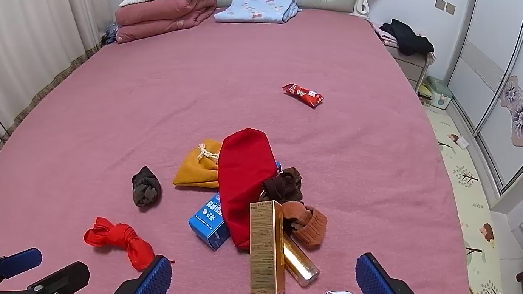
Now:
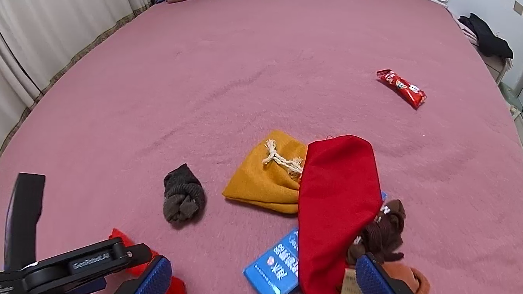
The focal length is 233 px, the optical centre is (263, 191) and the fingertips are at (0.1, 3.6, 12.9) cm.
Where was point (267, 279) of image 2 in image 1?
[204, 222]
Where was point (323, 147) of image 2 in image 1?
[230, 138]
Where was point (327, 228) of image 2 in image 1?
[238, 187]
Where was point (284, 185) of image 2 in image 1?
[212, 169]
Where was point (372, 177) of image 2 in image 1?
[267, 153]
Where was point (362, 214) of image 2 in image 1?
[262, 175]
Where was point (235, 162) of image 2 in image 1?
[180, 163]
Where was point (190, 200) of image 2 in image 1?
[151, 188]
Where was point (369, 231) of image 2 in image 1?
[266, 183]
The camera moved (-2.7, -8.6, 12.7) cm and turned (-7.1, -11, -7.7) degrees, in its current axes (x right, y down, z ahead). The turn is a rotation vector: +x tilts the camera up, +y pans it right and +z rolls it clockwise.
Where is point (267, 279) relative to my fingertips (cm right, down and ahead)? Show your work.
In image 1: (204, 222)
Lens distortion: small
Corrected for the turn = (204, 222) rotated by (7.1, 11, 7.7) degrees = (249, 188)
Shift in y = 188 - 279 = -91 px
Pixels from centre = 188 - 191 = -3 px
Depth = (focal length * move down - pixels from centre * move ahead) / shift = (233 * (-8.6) - (-3) * 12.7) / (-91) = (-2003.8 - (-38.1)) / (-91) = -1965.7 / (-91) = 21.6 cm
Right of the camera ~ 0.4 cm
Down from the camera ~ 8.5 cm
From the fingertips = (right, down, depth) - fingertips = (0.4, 8.5, 21.6) - (0.1, 3.6, 12.9) = (0.3, 4.9, 8.7) cm
Between the fingers? no
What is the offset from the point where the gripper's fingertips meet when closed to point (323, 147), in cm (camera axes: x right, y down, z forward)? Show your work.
In image 1: (230, 138)
Lens distortion: small
Corrected for the turn = (230, 138) rotated by (7.1, 11, 7.7) degrees = (284, 106)
Shift in y = 106 - 147 = -41 px
Pixels from centre = 106 - 191 = -85 px
Depth = (focal length * move down - pixels from centre * move ahead) / shift = (233 * (-8.6) - (-85) * 12.7) / (-41) = (-2003.8 - (-1079.5)) / (-41) = -924.3 / (-41) = 22.5 cm
Right of the camera ~ 6.0 cm
Down from the camera ~ -4.4 cm
From the fingertips = (right, down, depth) - fingertips = (6.0, -4.4, 22.5) - (0.1, 3.6, 12.9) = (5.9, -8.0, 9.6) cm
Between the fingers? no
